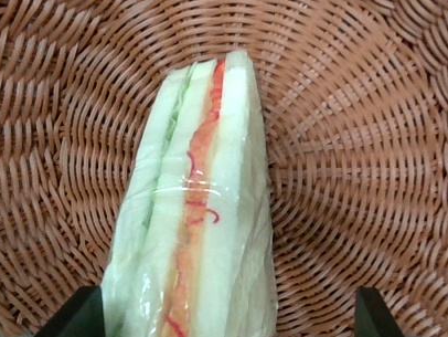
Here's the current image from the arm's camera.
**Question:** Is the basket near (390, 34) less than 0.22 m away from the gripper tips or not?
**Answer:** yes

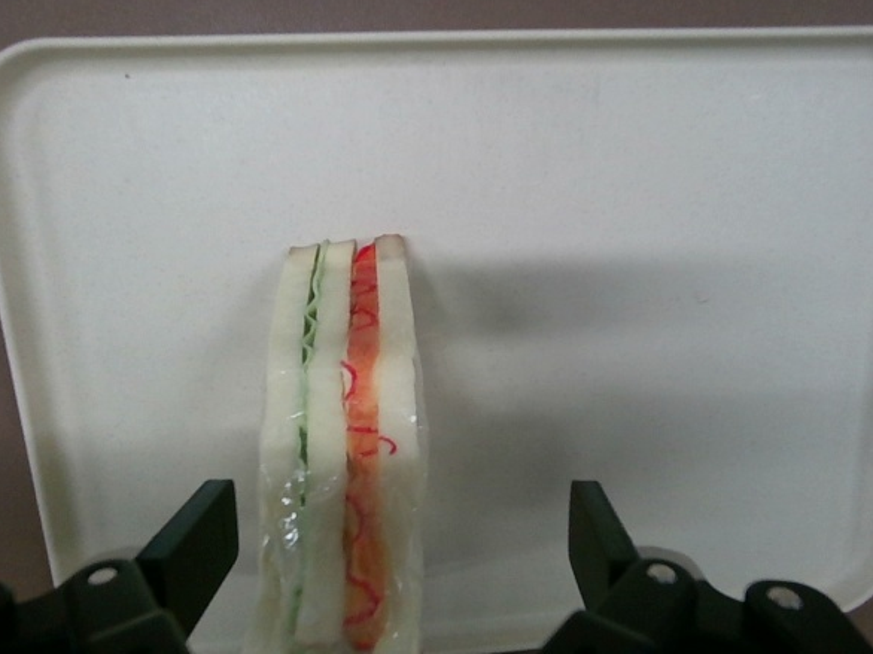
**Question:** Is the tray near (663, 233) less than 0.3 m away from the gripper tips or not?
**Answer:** yes

